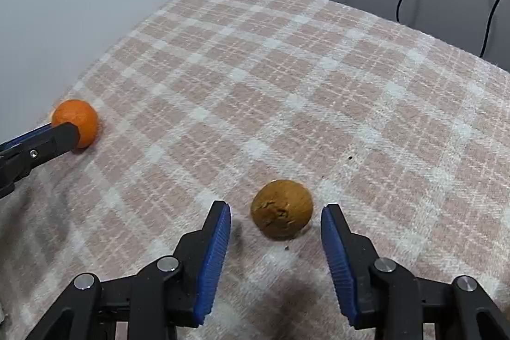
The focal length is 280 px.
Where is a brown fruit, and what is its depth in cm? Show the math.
Position in the image: (281, 209)
Edges: (260, 229), (303, 186)
Size in the image = √((303 − 260)² + (229 − 186)²) = 61 px
Physical size ≈ 2.7 cm
Depth = focal length × physical size / size in the image = 280 × 2.7 / 61 = 12.4 cm
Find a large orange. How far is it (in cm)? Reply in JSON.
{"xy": [79, 112], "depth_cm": 16.8}
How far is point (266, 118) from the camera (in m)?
0.168
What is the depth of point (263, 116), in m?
0.169
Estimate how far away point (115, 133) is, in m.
0.184
